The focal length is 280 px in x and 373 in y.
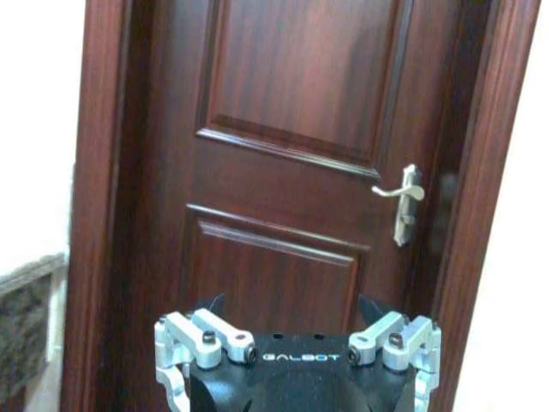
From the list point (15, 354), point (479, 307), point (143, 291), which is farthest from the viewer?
point (143, 291)

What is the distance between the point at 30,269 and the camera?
454 mm

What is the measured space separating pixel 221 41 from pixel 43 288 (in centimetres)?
51.0

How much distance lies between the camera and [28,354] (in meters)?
0.514

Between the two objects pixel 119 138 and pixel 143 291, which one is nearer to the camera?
pixel 119 138

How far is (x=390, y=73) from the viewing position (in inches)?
24.47

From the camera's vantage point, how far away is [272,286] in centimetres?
66.1

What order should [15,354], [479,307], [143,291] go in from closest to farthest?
1. [15,354]
2. [479,307]
3. [143,291]

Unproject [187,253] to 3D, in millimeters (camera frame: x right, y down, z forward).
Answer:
(-215, 78, 651)

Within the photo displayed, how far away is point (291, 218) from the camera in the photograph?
64.6 centimetres

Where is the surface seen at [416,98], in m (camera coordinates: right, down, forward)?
(0.309, -0.187, 0.626)

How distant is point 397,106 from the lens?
628mm

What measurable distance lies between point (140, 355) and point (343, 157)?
60.3 centimetres

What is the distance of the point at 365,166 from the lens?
64.0 cm

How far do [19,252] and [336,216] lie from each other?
1.975ft

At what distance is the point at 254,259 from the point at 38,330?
42.9cm

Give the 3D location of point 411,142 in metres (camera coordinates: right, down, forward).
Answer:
(0.301, -0.115, 0.635)

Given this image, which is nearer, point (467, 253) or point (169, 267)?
point (467, 253)

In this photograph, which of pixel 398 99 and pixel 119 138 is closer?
pixel 119 138

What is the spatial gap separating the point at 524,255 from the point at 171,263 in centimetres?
75.5

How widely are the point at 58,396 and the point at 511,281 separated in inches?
36.99

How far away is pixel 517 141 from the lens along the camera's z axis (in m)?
0.544

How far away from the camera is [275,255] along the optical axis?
654 millimetres
